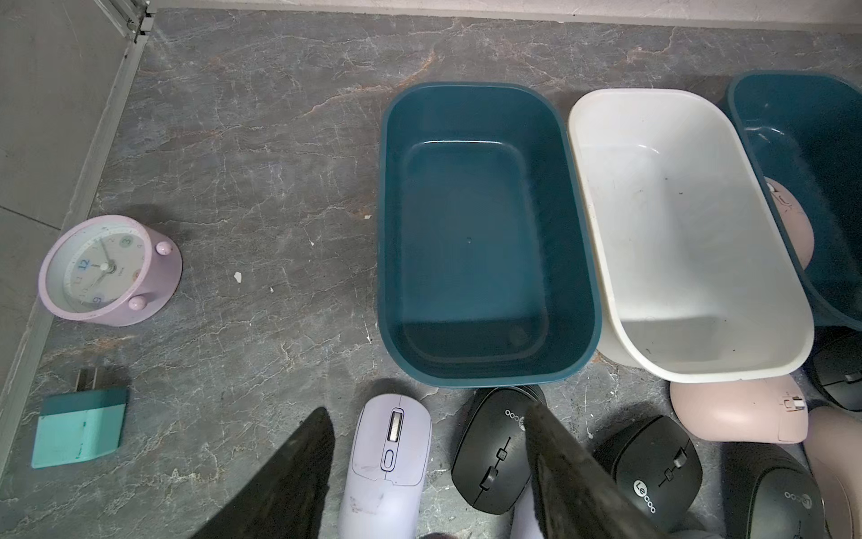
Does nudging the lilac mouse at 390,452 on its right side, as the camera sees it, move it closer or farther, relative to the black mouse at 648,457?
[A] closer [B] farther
[B] farther
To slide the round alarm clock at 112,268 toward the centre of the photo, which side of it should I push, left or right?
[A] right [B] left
[B] left
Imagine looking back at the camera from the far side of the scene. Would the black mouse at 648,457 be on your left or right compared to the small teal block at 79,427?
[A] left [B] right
[A] left
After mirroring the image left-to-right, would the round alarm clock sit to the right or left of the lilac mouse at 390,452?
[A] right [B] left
[A] right
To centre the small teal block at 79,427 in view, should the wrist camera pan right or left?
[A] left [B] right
[A] left
